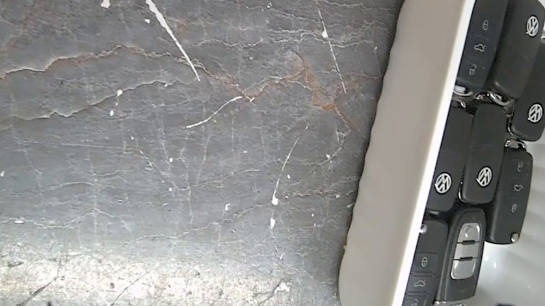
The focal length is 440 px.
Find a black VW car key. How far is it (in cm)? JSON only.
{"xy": [506, 210], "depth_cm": 30.1}
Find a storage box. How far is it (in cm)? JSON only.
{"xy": [542, 275], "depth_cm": 30.3}
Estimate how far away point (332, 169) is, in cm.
26.3
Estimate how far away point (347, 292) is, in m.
0.254
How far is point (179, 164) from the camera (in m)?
0.226
